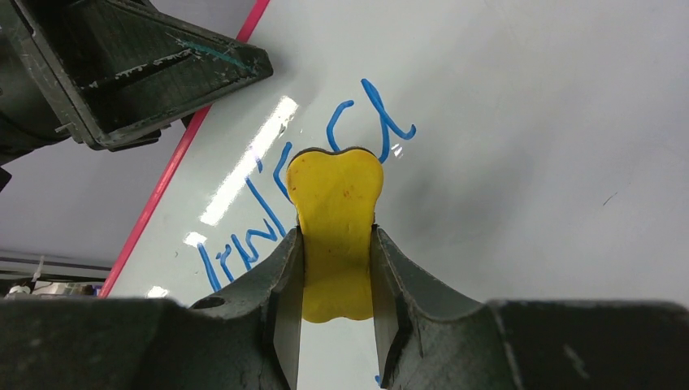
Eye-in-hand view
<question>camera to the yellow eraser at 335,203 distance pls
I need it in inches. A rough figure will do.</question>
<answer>5</answer>
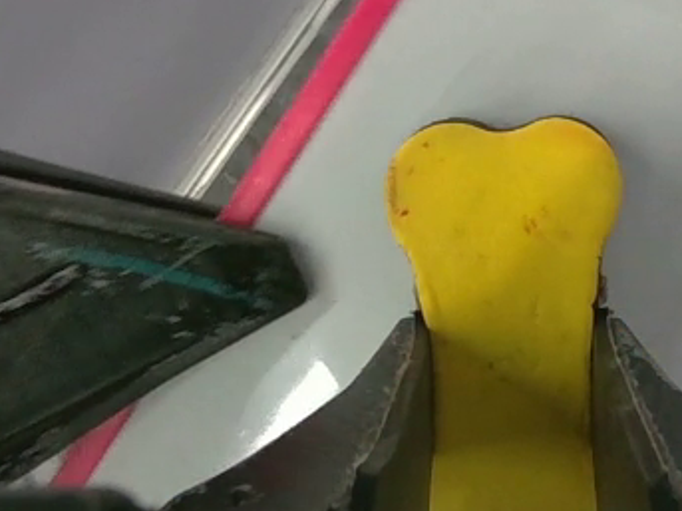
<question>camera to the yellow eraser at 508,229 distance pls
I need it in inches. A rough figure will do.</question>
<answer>5</answer>
